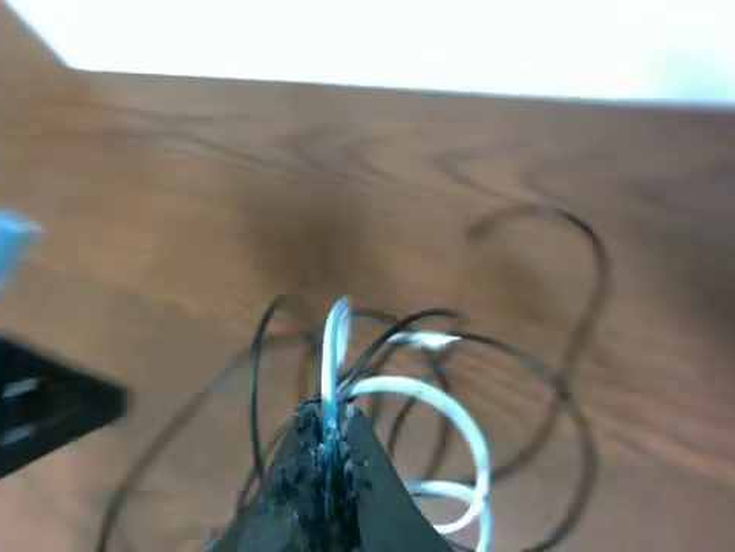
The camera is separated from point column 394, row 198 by 563 millimeters.
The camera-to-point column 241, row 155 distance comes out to 652 millimeters.
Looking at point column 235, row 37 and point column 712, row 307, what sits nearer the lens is point column 712, row 307.
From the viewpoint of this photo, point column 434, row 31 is 533 millimeters away.
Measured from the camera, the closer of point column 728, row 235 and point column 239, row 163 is point column 728, row 235.
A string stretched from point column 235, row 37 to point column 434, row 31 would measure 274 millimeters.
